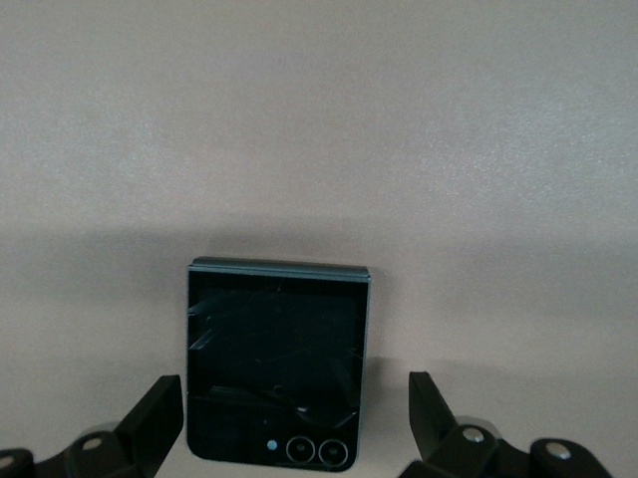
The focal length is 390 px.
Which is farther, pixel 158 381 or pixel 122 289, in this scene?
pixel 122 289

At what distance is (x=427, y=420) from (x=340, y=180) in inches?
3.65

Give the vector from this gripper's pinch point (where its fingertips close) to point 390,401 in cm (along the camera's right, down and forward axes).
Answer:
(4.0, 0.9, 0.0)

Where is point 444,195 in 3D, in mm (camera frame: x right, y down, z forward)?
(49, -18, 155)

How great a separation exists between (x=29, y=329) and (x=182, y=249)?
8.0 centimetres

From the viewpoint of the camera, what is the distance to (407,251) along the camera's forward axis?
0.158 meters

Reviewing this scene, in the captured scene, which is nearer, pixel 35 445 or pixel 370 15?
pixel 370 15

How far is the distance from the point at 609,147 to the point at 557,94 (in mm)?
29

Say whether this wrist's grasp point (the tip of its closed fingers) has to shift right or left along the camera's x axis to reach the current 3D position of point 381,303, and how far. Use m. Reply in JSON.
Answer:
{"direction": "right", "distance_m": 0.036}

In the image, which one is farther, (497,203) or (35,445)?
(35,445)

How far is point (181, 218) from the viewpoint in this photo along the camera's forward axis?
16.2cm

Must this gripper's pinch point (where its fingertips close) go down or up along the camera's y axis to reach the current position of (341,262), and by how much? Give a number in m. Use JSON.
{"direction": "up", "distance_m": 0.051}

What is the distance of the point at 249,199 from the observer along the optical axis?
0.523 ft

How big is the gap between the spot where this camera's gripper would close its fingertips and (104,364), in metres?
0.086

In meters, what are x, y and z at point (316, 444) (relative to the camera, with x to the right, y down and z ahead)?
(-0.002, 0.080, 0.150)

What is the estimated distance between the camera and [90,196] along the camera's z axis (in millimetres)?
163

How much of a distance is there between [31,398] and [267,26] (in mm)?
193

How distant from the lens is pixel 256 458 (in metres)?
0.151

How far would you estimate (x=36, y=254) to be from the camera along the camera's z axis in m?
0.167

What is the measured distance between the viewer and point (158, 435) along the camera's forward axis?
0.127 meters

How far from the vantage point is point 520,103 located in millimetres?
150

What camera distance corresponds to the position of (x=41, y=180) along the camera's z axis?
16.4cm

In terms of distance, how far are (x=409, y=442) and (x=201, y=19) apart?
0.644 ft

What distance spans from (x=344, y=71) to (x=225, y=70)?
48 millimetres

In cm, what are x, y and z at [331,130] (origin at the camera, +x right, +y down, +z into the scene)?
(0.4, -4.4, 15.5)
